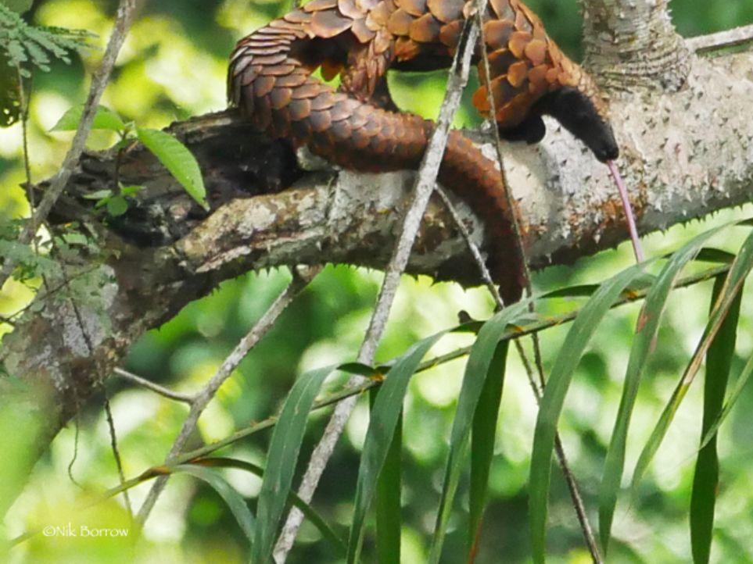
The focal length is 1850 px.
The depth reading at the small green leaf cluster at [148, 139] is five feet.
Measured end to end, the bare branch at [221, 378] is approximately one foot.
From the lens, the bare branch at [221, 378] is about five feet away.
